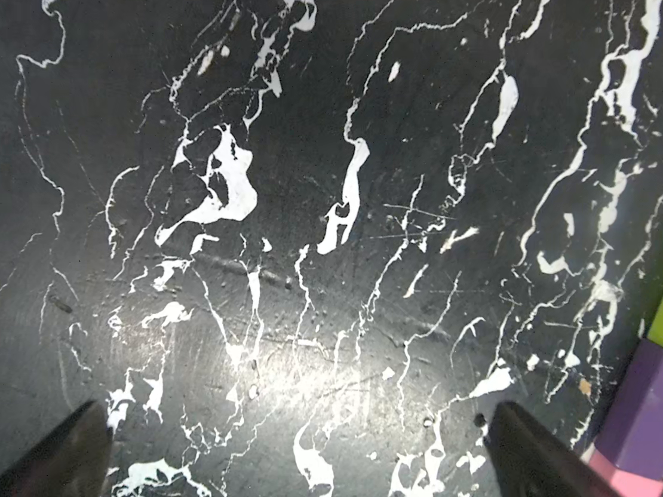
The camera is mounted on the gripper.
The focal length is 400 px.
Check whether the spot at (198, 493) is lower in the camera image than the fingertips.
yes

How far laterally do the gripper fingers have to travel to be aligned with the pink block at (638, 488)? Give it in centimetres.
right 16.9 cm

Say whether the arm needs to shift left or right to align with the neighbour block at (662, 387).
right

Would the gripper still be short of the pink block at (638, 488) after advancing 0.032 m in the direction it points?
yes

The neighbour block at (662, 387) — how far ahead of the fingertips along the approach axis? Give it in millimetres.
74 mm

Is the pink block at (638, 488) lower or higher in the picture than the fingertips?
lower

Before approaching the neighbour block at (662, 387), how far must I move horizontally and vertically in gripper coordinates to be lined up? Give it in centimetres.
right 17.4 cm, then down 7.7 cm

